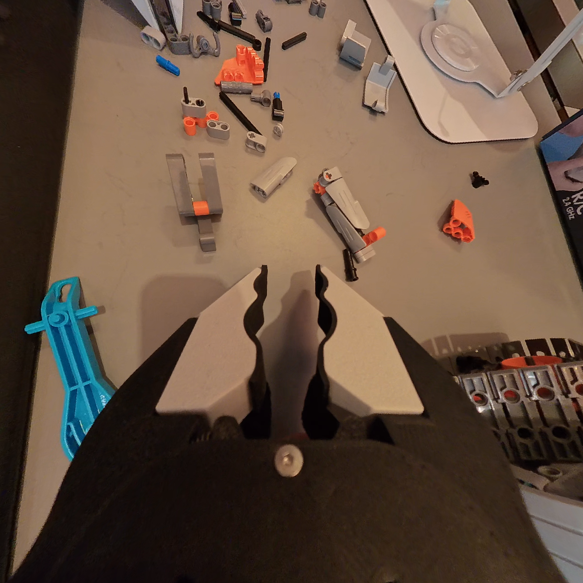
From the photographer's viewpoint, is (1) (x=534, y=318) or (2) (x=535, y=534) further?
(1) (x=534, y=318)

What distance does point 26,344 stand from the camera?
0.115 metres

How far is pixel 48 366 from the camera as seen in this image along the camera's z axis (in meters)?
0.122

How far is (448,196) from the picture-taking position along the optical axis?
221 millimetres

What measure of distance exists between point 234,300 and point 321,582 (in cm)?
8.1

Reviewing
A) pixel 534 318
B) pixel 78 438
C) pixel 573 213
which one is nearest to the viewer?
pixel 78 438

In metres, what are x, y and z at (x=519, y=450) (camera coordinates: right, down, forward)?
(0.100, 0.070, 0.108)

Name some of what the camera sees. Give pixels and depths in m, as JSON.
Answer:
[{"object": "grey-and-orange sub-assy", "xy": [345, 211], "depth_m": 0.168}]

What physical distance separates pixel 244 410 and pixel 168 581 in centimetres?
3.7

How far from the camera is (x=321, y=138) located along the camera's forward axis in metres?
0.203

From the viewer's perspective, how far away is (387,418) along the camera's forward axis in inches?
2.43

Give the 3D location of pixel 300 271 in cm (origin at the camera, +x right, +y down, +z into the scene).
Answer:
(0.6, -1.4, 16.9)

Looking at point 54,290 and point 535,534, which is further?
point 54,290

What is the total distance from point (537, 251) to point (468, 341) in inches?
5.16

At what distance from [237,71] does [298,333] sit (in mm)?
206

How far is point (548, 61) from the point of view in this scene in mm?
232

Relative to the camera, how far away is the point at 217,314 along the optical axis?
9.4 cm

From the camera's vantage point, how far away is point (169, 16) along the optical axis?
0.185m
